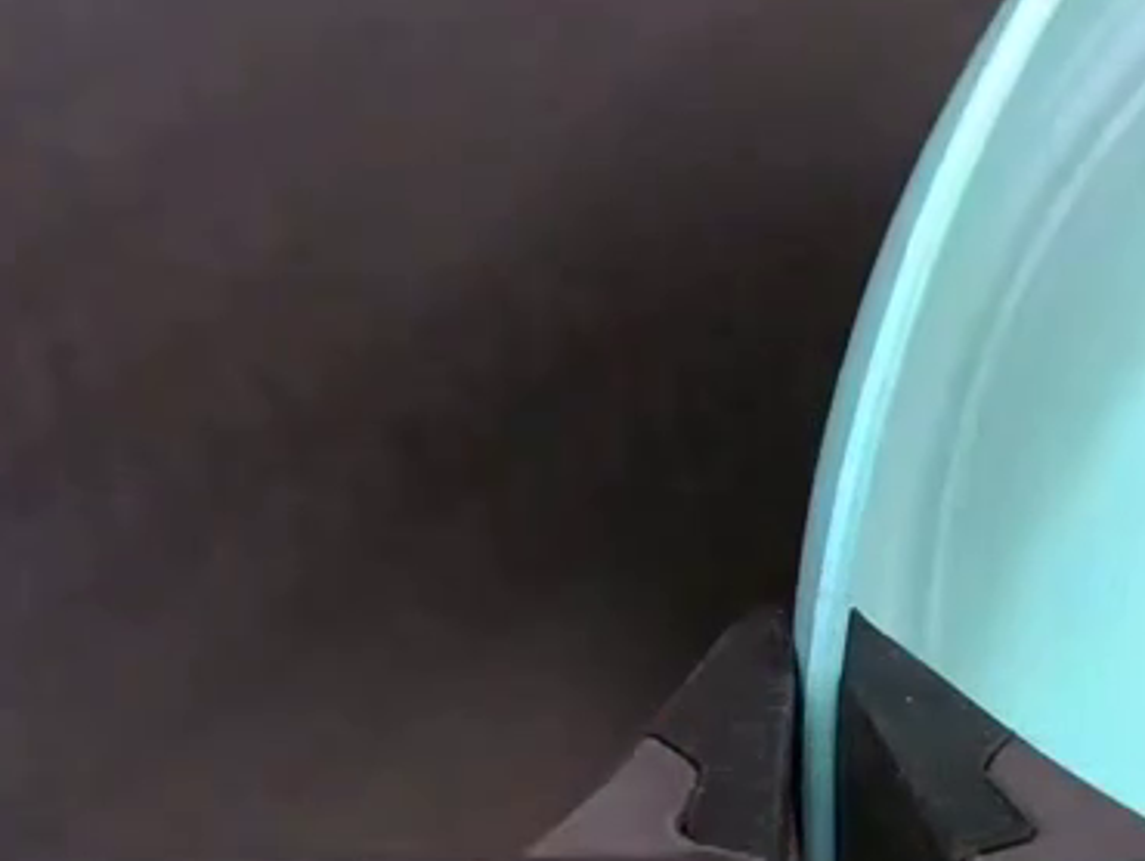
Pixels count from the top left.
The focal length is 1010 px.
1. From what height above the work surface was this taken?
19.1 cm
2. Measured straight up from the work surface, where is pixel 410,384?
0.0 cm
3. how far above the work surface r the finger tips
9.2 cm
